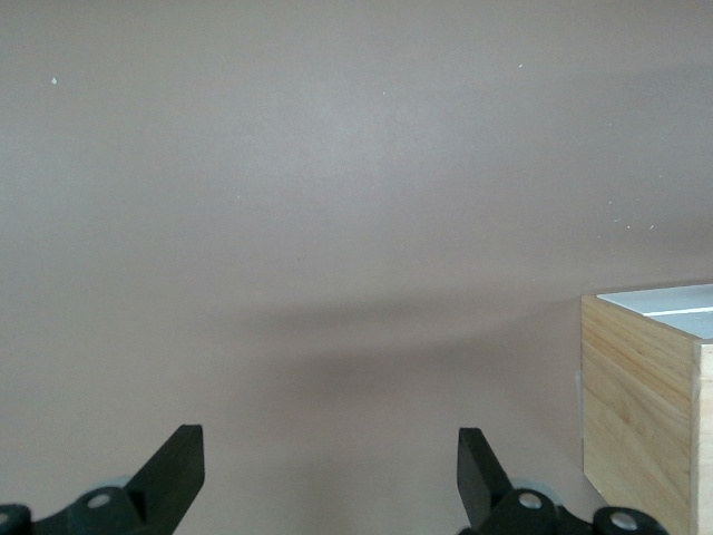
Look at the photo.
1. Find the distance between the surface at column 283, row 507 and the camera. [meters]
about 0.606 m
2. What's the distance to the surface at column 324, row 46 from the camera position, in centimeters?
about 50.4 cm
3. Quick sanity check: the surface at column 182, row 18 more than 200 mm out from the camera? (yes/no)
yes
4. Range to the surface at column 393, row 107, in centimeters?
about 51.4 cm
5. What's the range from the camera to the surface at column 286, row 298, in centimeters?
about 55.5 cm
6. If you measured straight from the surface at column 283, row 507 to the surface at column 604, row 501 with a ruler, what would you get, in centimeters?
about 44.9 cm
